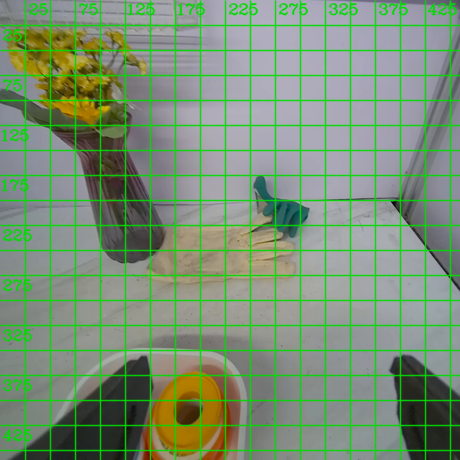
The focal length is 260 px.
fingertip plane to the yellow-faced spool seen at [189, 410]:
8.1 cm
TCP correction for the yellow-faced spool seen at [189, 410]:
7.4 cm left and 16.6 cm down
